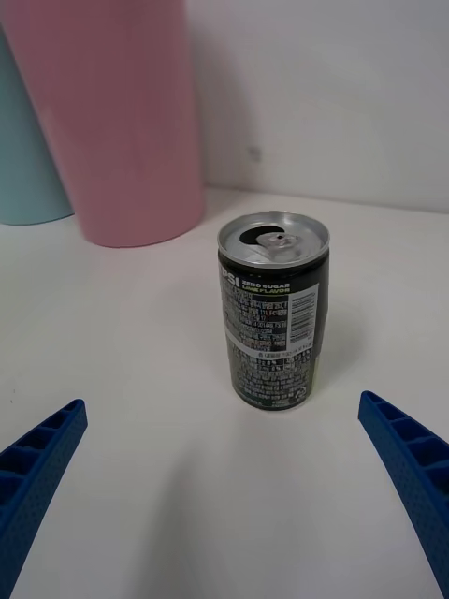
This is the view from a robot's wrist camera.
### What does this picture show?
An opened black Pepsi can stands on a white surface between two blue gripper fingers, with a pink and a light blue container behind it.

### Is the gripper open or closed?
Open

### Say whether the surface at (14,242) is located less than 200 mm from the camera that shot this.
No.

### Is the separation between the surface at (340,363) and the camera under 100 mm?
No.

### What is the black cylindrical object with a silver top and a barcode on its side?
A soda can

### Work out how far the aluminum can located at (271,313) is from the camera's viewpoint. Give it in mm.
168 mm.

